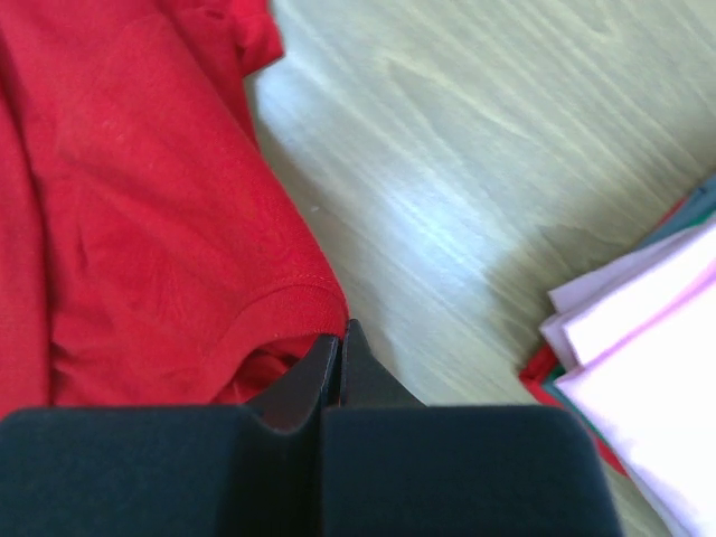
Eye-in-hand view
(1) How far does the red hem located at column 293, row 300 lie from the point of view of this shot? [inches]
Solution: 5.7 in
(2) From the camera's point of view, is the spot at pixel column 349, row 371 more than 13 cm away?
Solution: nope
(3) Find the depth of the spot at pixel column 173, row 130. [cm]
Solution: 18.3 cm
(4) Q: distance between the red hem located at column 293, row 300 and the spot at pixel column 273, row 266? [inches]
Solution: 0.7 in
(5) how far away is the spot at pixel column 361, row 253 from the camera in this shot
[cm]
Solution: 27.1 cm
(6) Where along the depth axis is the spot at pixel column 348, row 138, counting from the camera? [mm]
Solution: 257 mm
